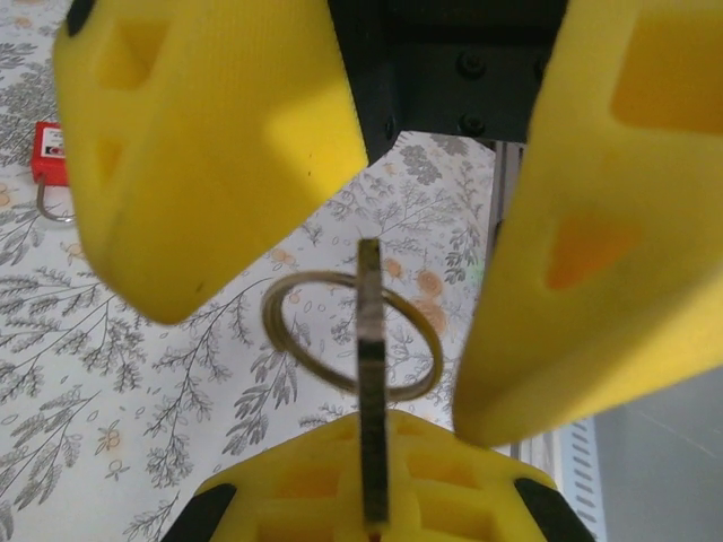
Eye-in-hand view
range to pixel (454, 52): 96 millimetres
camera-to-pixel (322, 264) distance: 376 millimetres
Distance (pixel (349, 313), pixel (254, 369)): 93 millimetres
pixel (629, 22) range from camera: 35 millimetres
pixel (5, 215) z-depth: 287 millimetres
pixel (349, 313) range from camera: 358 millimetres
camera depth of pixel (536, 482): 63 millimetres
